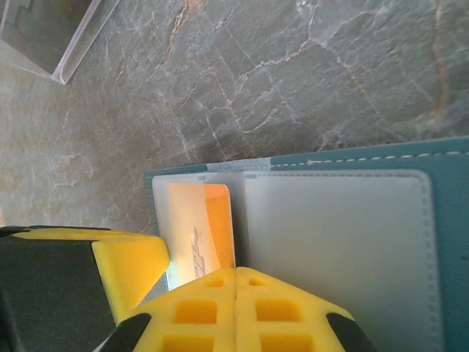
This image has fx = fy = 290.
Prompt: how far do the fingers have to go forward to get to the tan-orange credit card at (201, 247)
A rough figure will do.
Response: 2 cm

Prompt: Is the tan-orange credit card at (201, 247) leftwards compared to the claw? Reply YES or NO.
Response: YES

